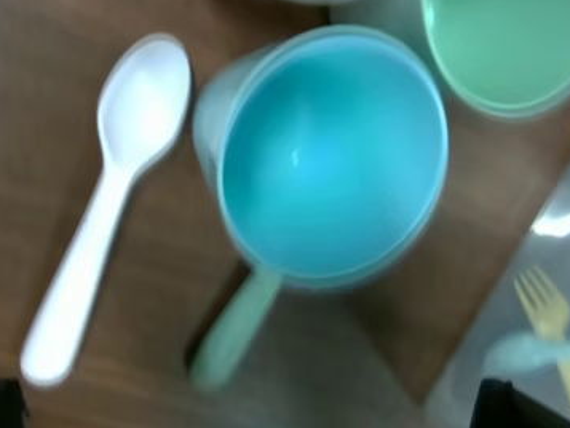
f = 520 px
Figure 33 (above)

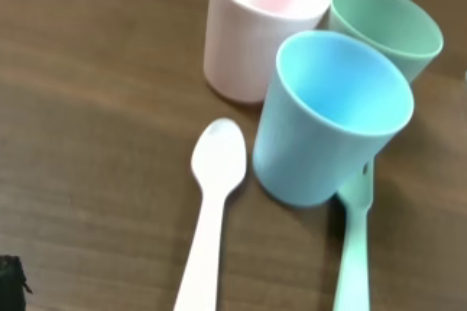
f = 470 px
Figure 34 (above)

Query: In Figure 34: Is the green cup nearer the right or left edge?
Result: right
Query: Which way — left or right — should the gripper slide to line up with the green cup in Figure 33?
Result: right
